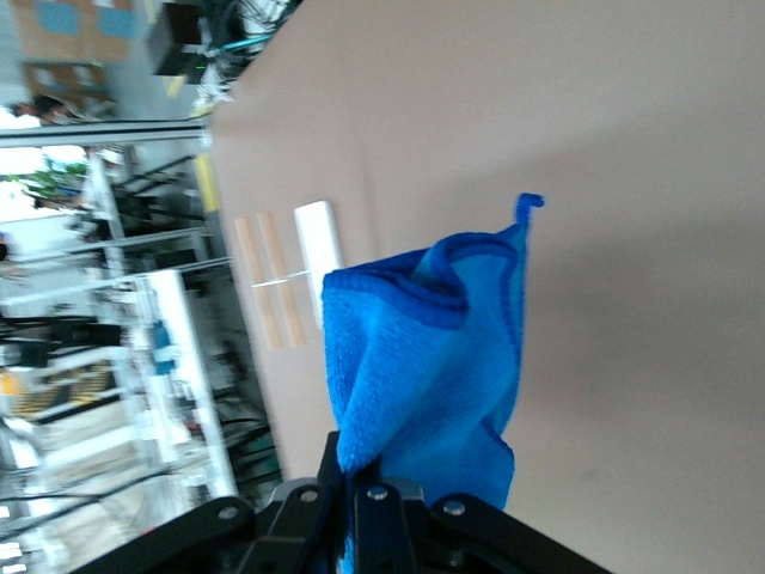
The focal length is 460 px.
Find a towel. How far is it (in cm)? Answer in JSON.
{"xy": [430, 359], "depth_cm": 13.4}
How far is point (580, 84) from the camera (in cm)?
41.3
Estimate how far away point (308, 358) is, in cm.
104.9
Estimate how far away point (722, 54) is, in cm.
32.6
